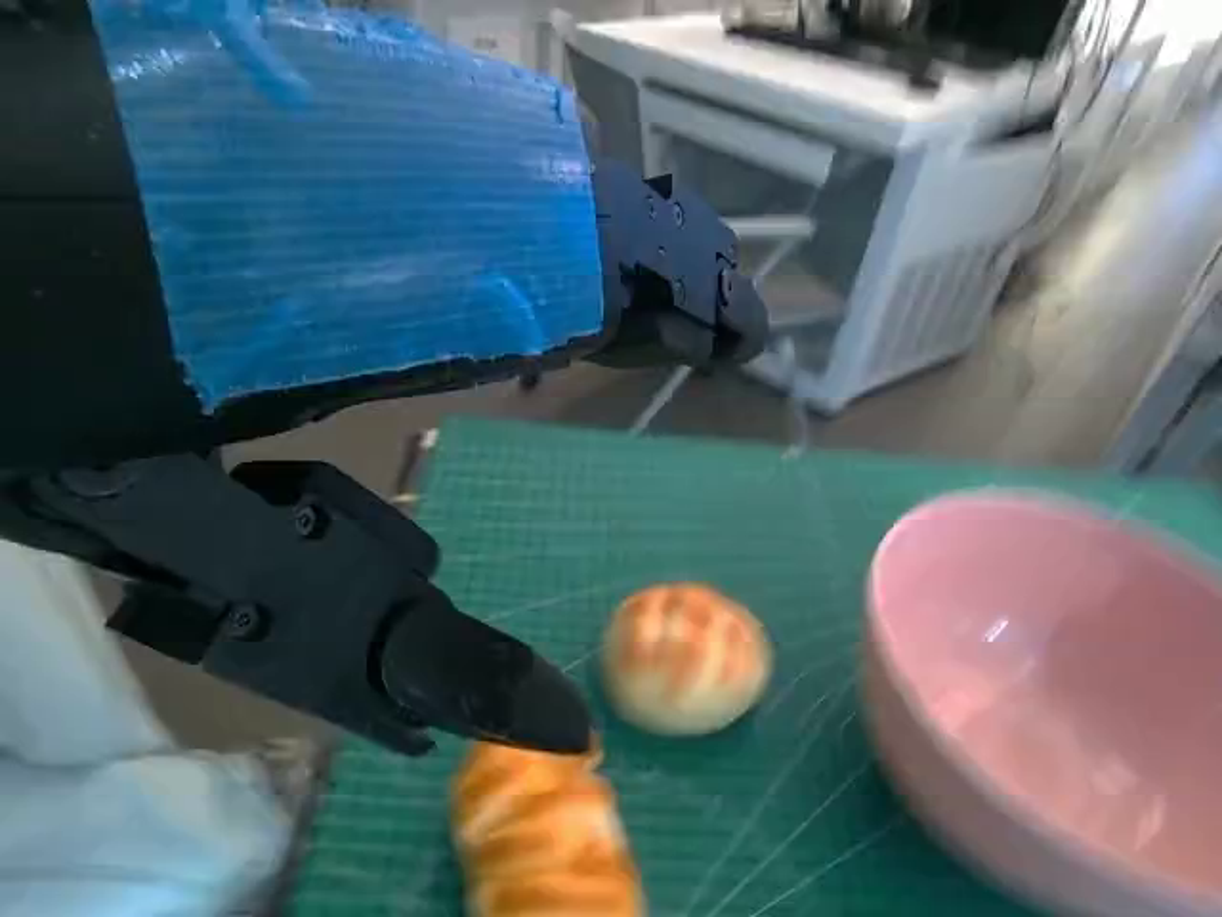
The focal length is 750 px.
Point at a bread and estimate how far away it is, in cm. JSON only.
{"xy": [684, 650], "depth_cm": 33.4}
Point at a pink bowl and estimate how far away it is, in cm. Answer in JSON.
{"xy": [1045, 639], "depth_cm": 38.1}
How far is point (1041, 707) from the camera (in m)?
0.37
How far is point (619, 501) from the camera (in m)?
0.48
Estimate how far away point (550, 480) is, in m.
0.49
